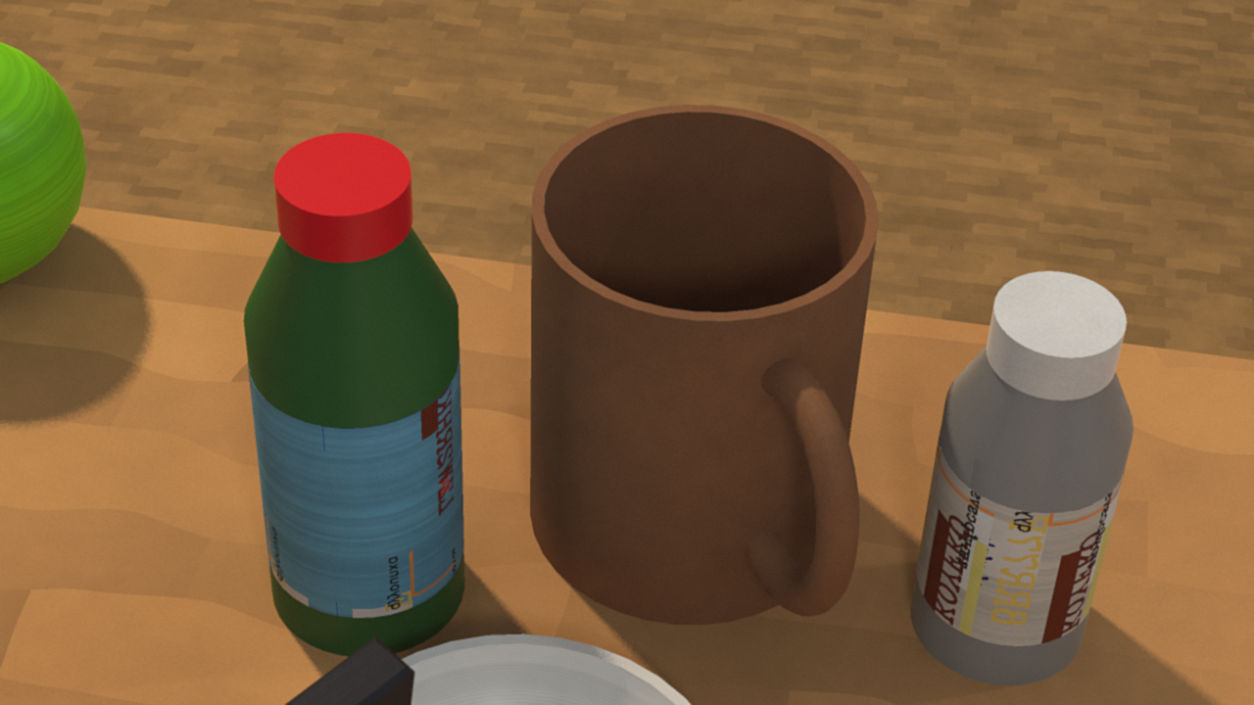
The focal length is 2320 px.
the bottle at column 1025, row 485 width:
4.3 centimetres.
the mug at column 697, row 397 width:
8.0 centimetres.
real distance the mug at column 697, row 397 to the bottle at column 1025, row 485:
7.8 centimetres.
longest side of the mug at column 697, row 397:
13.1 centimetres.
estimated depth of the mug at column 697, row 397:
53.8 centimetres.
